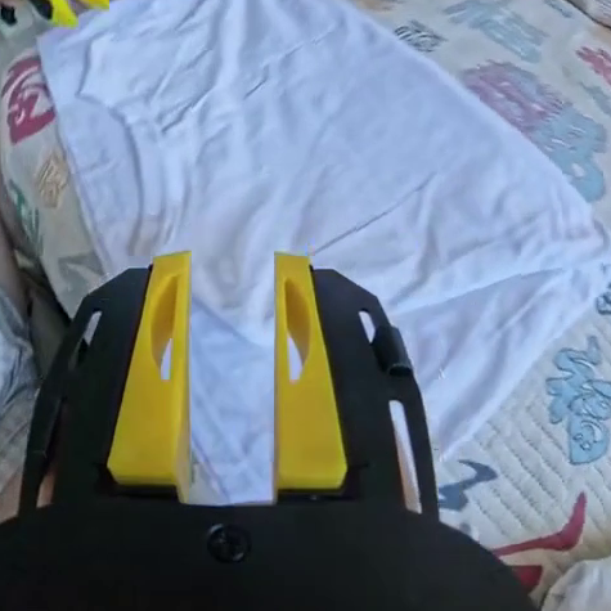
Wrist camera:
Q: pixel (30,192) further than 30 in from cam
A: no
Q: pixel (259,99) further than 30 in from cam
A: no
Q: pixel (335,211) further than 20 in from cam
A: no
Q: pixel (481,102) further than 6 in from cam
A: yes
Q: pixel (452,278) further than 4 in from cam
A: yes
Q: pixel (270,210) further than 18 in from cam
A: no
